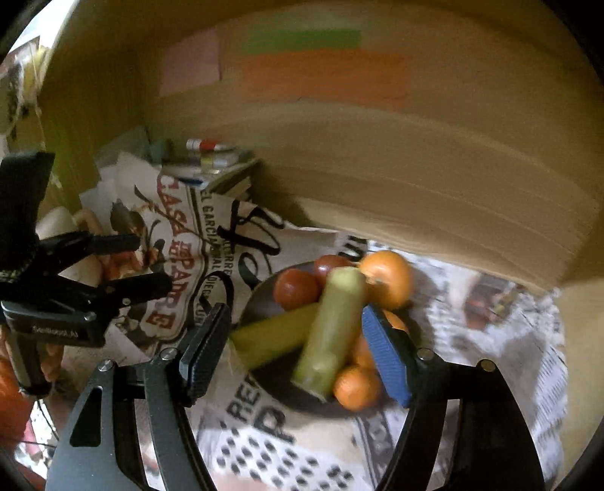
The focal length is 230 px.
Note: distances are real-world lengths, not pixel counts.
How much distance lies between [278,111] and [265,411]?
1.079 feet

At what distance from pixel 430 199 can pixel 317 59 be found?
0.20 meters

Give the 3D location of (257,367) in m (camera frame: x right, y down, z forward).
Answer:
(-0.034, 0.103, 0.186)

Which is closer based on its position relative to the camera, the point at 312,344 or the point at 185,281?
the point at 312,344

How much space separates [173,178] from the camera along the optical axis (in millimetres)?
233

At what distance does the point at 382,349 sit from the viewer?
3.40 inches

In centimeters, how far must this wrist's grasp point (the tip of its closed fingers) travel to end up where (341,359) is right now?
7.2

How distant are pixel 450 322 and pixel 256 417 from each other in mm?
246

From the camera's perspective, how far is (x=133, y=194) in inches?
10.18

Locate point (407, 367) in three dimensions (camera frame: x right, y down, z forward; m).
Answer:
(0.039, 0.041, 0.067)

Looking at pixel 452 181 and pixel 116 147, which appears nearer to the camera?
pixel 452 181

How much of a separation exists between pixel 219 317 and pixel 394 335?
77 mm

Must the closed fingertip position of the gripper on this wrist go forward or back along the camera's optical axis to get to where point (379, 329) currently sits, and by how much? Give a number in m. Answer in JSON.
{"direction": "back", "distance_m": 0.036}

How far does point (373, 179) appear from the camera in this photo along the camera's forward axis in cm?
25.9

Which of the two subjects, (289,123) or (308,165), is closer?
(289,123)

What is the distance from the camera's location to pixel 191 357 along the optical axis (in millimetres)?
71

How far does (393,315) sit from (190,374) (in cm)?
18.2

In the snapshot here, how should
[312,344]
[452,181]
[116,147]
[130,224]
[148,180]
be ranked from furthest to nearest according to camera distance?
[116,147] → [130,224] → [148,180] → [452,181] → [312,344]

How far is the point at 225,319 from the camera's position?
0.10 meters

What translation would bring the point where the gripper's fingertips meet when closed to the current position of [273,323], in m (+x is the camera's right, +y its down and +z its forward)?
(-0.020, 0.027, 0.067)

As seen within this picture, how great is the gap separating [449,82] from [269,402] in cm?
35.3

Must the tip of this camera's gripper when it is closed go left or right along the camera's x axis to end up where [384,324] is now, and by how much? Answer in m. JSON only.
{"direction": "right", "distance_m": 0.037}

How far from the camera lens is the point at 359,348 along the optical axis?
0.582 ft

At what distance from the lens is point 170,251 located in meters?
0.29

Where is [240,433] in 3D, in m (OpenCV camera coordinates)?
(-0.050, 0.167, 0.160)

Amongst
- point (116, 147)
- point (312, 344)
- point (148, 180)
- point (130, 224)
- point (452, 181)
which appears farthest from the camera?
point (116, 147)

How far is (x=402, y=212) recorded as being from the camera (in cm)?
26.7
